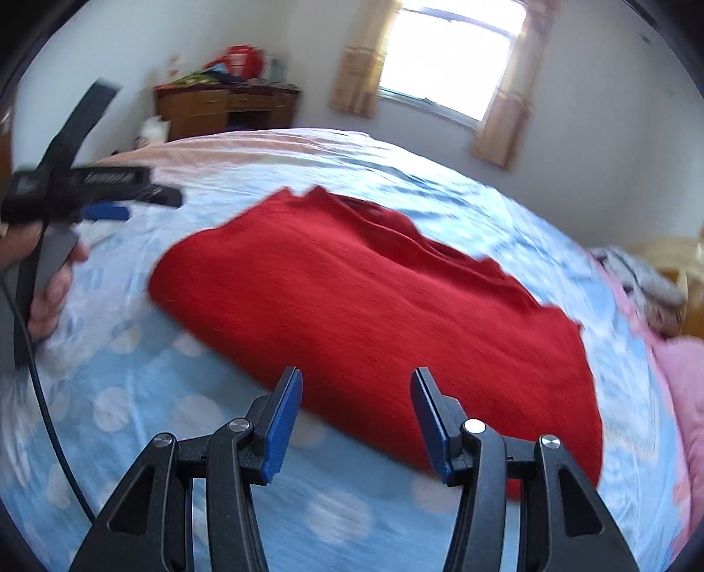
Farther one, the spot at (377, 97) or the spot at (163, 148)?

spot at (377, 97)

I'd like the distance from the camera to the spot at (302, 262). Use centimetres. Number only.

19.9

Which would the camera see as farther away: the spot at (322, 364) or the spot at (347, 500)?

spot at (322, 364)

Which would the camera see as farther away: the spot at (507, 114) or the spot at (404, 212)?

spot at (507, 114)

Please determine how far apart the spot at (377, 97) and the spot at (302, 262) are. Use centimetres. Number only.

209.4

